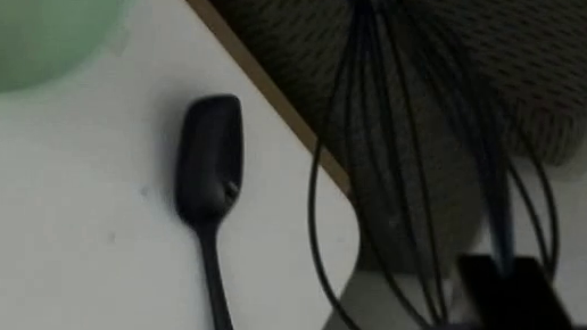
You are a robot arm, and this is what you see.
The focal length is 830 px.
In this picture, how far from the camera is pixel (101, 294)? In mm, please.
approx. 487 millimeters

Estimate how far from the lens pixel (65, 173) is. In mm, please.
approx. 468 millimeters

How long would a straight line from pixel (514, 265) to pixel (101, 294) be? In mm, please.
approx. 368 millimeters

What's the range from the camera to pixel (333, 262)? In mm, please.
approx. 637 millimeters

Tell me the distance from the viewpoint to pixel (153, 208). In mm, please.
approx. 509 millimeters

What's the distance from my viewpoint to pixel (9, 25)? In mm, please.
approx. 414 millimeters

